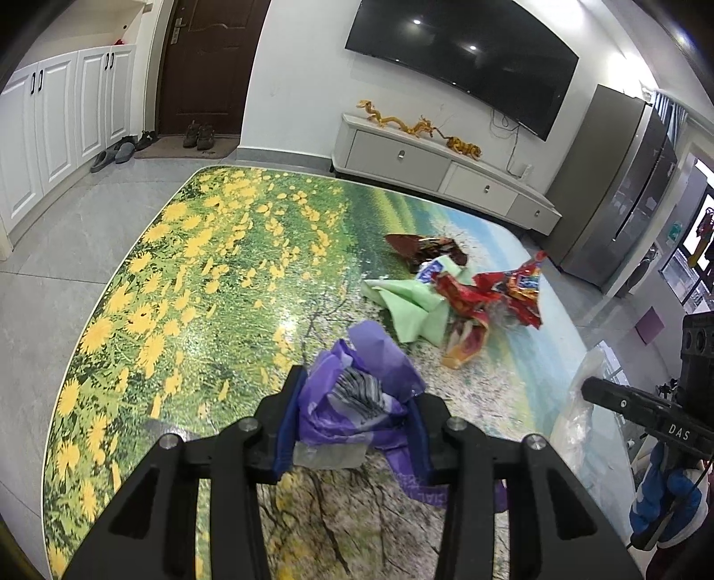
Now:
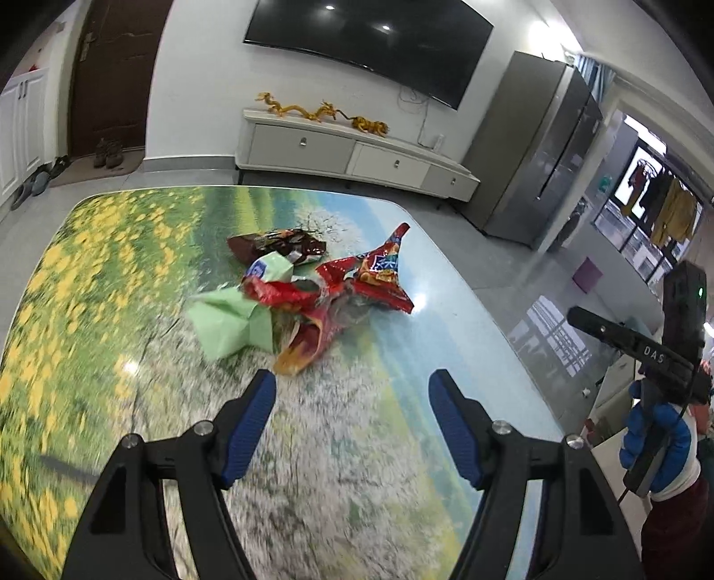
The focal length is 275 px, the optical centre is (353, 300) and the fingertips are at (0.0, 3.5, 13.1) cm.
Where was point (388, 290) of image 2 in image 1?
[528, 306]
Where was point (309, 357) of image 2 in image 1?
[471, 354]
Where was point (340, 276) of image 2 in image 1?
[490, 287]
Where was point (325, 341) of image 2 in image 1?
[483, 342]
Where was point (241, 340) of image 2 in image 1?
[419, 330]
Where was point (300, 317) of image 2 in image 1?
[466, 318]
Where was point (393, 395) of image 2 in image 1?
[525, 398]
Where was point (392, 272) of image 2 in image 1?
[534, 291]
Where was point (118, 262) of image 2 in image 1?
[266, 233]
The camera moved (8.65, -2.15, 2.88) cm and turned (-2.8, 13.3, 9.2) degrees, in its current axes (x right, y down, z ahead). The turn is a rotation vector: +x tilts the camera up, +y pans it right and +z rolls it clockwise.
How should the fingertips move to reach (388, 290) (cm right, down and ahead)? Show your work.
Match in image 1: (528, 306)
Lens distortion: too large to triangulate
Depth by eye ≈ 25.0 cm
Right of the camera = (x − centre x) × depth / focal length = (388 − 353) × 25.0 / 275 = 3.2 cm
Down from the camera = (y − centre y) × depth / focal length = (290 − 300) × 25.0 / 275 = -0.9 cm
Offset = (right, down, depth) − fingertips = (3.2, -0.9, 25.0) − (0.0, 3.5, 13.1) = (3.2, -4.4, 11.9) cm
Between the fingers? no
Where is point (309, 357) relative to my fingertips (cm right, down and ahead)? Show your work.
Match in image 1: (471, 354)
Lens distortion: too large to triangulate
Depth by eye ≈ 19.8 cm
Right of the camera = (x − centre x) × depth / focal length = (309 − 353) × 19.8 / 275 = -3.2 cm
Down from the camera = (y − centre y) × depth / focal length = (357 − 300) × 19.8 / 275 = 4.1 cm
Offset = (right, down, depth) − fingertips = (-3.2, 4.1, 19.8) − (0.0, 3.5, 13.1) = (-3.2, 0.6, 6.7) cm
Between the fingers? no
